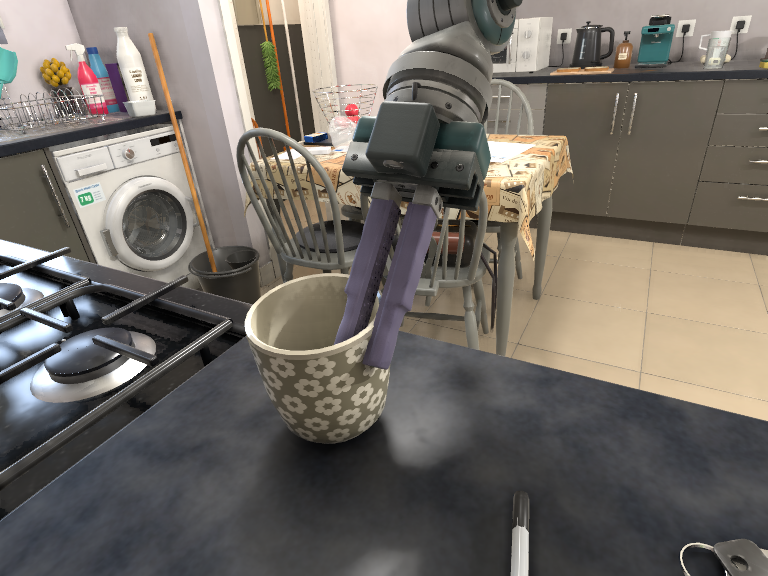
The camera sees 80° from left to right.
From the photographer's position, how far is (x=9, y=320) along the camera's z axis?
0.484 m

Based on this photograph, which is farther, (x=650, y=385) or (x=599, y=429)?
(x=650, y=385)

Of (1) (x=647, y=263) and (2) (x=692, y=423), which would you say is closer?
(2) (x=692, y=423)

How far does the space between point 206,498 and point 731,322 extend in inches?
89.85

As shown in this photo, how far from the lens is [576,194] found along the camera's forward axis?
2692 mm

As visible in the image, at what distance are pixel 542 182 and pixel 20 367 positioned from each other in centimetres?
151.5

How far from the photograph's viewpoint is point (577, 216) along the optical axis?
9.233ft

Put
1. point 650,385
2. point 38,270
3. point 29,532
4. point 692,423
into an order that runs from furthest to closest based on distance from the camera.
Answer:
point 650,385
point 38,270
point 692,423
point 29,532

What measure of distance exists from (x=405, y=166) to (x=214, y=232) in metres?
2.450

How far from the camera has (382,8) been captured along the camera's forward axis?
2.445 metres

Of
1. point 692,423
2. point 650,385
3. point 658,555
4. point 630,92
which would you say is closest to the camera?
point 658,555

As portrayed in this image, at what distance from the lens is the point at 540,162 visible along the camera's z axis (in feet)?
5.035

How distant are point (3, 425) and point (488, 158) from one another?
0.447 meters

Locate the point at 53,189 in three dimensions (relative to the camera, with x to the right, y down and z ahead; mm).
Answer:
(-1271, -379, 1768)

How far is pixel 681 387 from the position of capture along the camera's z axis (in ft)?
5.314

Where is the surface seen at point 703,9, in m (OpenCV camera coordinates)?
(1.747, -1.523, 2.514)

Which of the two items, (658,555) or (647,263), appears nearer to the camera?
(658,555)

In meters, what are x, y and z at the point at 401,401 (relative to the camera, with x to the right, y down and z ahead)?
(0.013, 0.086, 0.347)

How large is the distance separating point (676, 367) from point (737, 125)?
1.323 meters

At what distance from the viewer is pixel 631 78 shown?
90.50 inches

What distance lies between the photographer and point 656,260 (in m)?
2.475

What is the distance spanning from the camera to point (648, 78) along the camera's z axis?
2266 mm

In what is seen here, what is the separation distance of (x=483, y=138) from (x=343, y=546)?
0.789 ft
